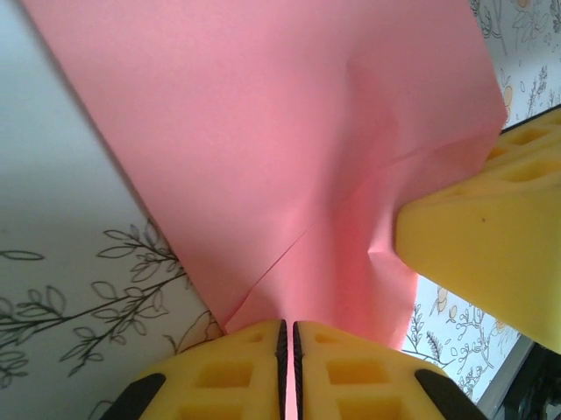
how much further is the pink paper seen at column 289, row 131 than the spot at pixel column 110, row 118 from the cam
Give it in mm. Tell me briefly. If it isn't there, say NOT_FOUND.
24 millimeters more distance.
